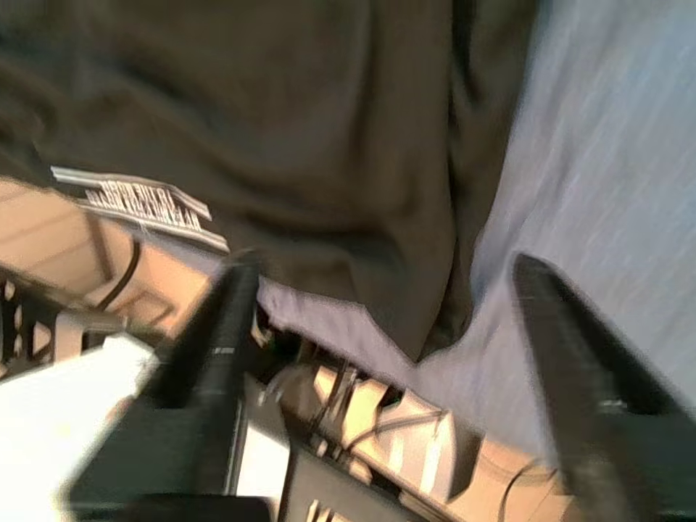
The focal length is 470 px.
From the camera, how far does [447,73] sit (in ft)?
0.514

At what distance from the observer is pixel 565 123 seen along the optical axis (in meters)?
0.150

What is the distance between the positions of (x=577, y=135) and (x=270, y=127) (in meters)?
0.125

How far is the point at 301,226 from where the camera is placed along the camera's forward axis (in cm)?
22.9

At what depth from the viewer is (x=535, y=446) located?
22.4 cm

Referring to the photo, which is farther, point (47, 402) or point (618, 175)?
point (47, 402)

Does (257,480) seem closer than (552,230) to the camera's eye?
No

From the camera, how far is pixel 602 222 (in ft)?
0.510

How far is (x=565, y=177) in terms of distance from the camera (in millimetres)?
156

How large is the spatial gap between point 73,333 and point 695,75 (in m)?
0.589

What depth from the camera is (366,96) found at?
176mm

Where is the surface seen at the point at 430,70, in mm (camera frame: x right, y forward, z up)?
(28, 159, 65)

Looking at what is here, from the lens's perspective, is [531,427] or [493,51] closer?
[493,51]

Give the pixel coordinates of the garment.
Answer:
(247, 109)

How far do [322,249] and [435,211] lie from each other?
62mm

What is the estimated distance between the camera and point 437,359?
235mm

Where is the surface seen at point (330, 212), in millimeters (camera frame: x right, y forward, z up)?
(-8, 216, 22)

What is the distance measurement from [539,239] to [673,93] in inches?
2.37
